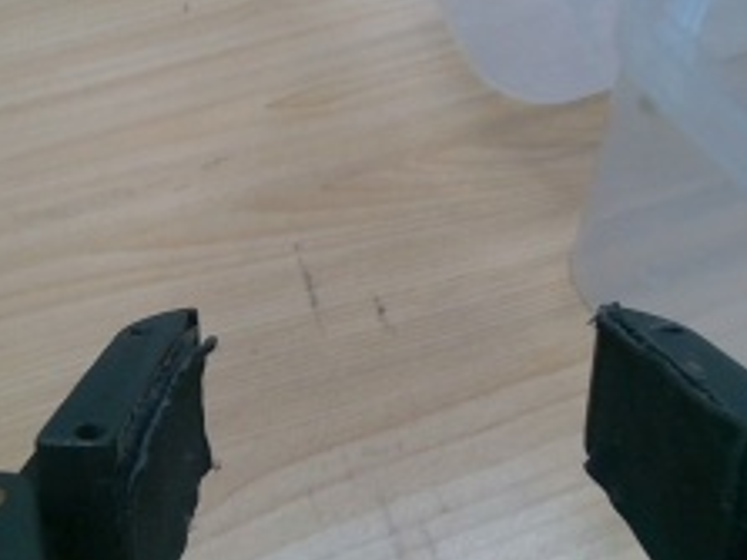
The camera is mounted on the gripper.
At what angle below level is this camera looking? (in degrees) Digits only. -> 53
